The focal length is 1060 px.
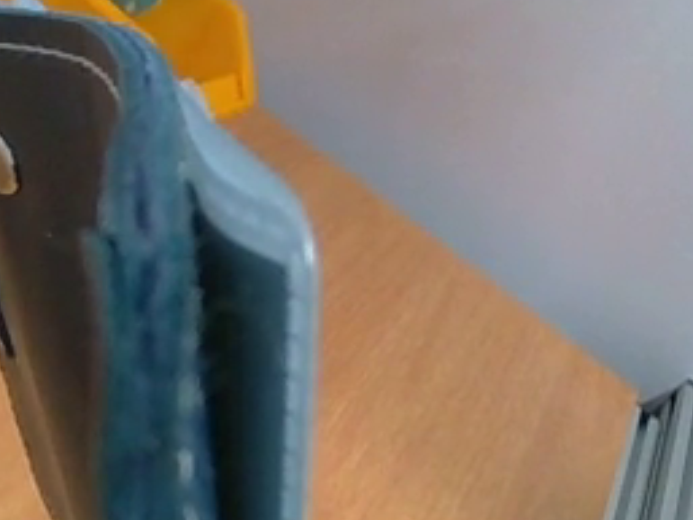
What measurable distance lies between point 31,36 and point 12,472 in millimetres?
389

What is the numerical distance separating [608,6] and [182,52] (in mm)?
294

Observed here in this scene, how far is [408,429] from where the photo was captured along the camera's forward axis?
0.619m

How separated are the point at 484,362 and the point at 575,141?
0.187 m

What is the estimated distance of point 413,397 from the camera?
2.111 ft

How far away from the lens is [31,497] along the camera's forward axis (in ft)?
1.454

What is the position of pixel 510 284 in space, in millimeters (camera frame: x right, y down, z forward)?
(127, 20, 850)

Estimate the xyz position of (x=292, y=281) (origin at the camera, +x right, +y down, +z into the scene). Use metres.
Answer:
(-0.004, 0.001, 0.069)

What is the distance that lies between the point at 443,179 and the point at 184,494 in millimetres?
775

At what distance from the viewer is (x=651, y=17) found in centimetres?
74.5

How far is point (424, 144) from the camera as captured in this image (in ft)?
2.717

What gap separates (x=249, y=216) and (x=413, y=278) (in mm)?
678

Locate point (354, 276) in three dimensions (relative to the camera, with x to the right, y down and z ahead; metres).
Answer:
(0.004, 0.012, 0.709)

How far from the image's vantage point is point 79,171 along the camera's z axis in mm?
88

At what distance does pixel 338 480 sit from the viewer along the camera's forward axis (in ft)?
1.821

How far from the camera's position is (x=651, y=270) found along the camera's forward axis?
2.664 ft

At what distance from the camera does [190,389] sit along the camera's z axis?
0.068m
